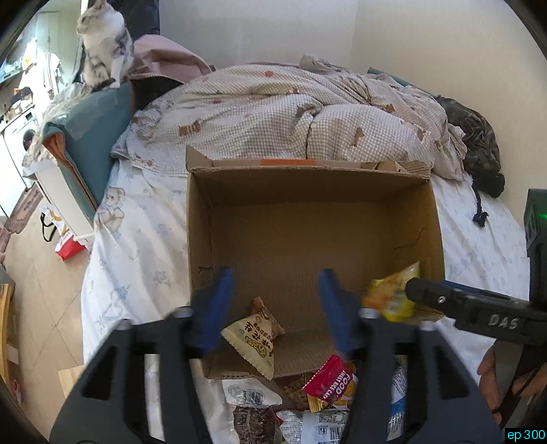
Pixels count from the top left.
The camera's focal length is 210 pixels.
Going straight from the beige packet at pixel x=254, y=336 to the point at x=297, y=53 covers 1.676 m.
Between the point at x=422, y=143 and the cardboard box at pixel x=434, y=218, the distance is 0.290 m.
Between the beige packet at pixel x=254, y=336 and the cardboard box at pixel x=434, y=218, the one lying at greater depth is the cardboard box.
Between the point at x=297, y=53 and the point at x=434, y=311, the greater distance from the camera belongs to the point at x=297, y=53.
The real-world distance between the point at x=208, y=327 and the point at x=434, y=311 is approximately 0.273 m.
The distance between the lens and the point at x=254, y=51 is 1.113 m.
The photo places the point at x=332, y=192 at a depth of 0.247 m.
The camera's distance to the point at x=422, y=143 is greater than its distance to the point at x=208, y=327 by 0.310 m.
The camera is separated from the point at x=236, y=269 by 0.252 m.
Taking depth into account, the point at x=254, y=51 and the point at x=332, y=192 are 1.439 m apart.
